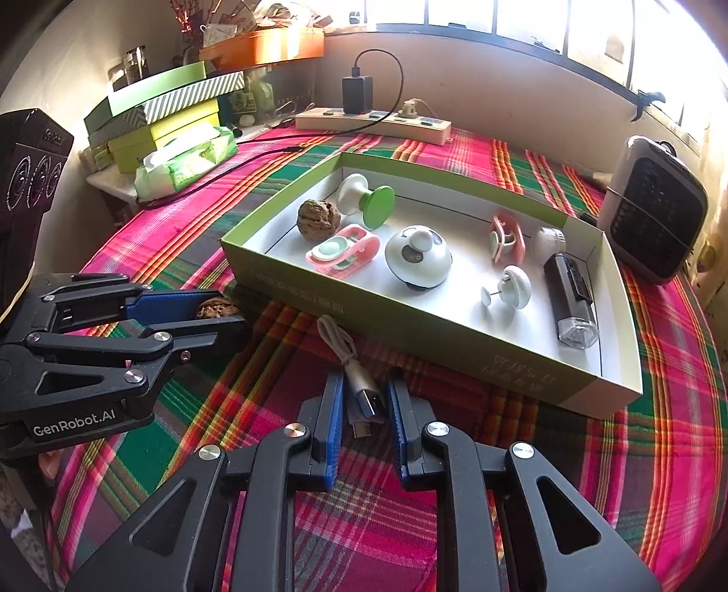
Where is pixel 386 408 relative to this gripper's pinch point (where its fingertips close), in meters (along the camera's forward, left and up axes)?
(-0.021, -0.009, -0.005)

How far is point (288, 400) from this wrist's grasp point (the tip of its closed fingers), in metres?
0.04

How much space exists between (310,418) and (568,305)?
0.15 m

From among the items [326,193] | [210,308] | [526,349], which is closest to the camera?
[526,349]

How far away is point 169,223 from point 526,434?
1.084ft

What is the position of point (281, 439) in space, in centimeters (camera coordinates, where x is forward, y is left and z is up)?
(7.3, 2.3, -3.9)

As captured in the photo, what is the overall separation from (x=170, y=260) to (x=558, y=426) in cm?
28.9

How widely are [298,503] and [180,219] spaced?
267 millimetres

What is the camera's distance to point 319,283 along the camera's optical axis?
0.412 ft

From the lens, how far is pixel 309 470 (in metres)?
0.07

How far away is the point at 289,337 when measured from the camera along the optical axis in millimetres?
144

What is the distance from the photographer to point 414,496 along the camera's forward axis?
95mm

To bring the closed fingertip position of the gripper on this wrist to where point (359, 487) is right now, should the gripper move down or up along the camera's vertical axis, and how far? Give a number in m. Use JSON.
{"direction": "down", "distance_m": 0.038}

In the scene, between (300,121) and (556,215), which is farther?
(300,121)

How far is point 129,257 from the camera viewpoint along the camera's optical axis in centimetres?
19.6

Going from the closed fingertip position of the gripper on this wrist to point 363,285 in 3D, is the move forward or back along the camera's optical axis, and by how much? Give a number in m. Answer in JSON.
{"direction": "forward", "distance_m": 0.035}

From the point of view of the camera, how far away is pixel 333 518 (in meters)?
0.09

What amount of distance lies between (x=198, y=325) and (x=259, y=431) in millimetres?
54

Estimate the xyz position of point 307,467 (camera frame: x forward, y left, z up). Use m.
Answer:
(0.067, 0.015, -0.044)

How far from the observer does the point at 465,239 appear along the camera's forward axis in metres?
0.19

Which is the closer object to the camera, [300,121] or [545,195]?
[545,195]

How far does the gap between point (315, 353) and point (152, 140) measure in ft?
1.45

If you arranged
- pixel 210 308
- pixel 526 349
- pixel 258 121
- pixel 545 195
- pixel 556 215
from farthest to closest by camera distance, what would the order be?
pixel 258 121
pixel 545 195
pixel 556 215
pixel 210 308
pixel 526 349

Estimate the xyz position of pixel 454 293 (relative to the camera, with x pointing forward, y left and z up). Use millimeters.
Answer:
(161, -56, 7)

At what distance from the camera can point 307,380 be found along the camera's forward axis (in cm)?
12.9

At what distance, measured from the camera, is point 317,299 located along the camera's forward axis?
13.6 cm
